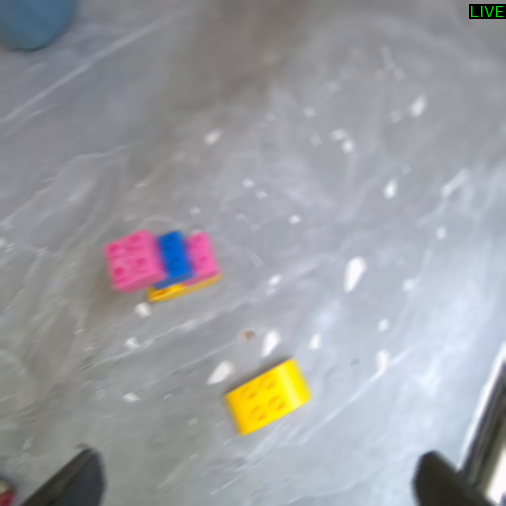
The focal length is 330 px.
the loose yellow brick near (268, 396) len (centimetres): 6.2
